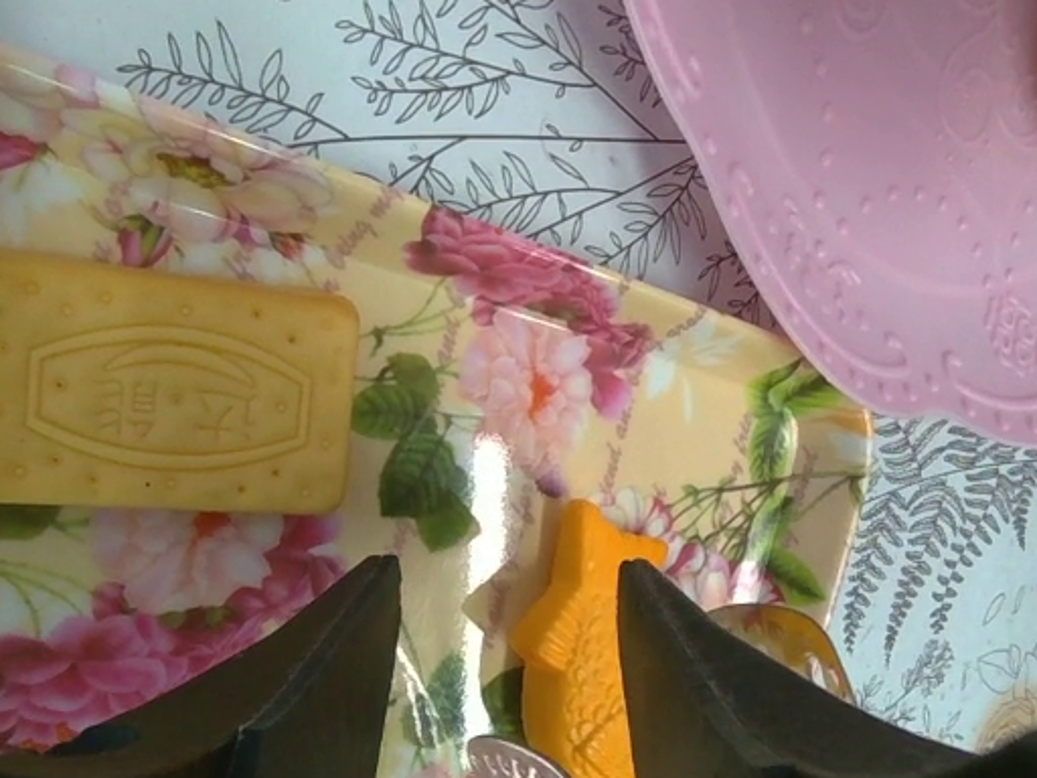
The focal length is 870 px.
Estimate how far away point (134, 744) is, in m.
0.071
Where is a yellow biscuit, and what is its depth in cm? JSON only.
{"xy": [156, 383], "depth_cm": 12.8}
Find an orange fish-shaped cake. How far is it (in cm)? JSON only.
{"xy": [564, 637], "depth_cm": 16.9}
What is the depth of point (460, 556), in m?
0.168
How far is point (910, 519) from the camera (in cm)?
24.3
